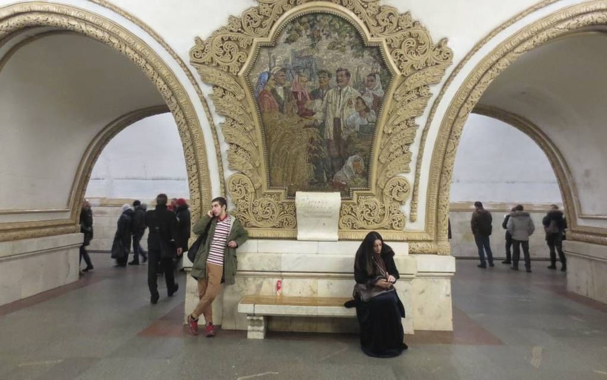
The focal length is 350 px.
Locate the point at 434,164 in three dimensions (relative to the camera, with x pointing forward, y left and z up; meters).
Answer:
(3.78, -1.40, 0.28)

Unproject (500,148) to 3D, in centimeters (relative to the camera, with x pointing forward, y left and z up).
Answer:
(872, -485, 102)

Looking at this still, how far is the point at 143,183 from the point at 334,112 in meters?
6.78

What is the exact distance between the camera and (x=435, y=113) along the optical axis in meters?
3.73

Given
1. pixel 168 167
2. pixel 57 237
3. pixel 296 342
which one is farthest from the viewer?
pixel 168 167

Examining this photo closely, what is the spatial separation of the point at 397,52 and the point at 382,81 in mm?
320

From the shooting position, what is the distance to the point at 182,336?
11.1 ft

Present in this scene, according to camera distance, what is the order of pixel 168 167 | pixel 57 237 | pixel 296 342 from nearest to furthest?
1. pixel 296 342
2. pixel 57 237
3. pixel 168 167

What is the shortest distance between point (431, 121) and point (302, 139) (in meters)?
1.37

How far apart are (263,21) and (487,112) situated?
425cm

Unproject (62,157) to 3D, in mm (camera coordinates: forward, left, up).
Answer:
(5395, 3682, 495)

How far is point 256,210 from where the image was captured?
149 inches

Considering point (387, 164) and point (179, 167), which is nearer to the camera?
point (387, 164)

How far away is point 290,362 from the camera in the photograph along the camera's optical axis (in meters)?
2.83

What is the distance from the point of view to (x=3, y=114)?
4.38 meters

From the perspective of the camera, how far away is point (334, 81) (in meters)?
3.67

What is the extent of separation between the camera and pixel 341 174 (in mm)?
3791

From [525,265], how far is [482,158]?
268 cm

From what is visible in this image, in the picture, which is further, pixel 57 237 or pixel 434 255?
pixel 57 237

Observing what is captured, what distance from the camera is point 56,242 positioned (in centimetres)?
521

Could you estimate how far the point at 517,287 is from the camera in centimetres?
564

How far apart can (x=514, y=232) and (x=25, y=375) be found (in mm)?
7979
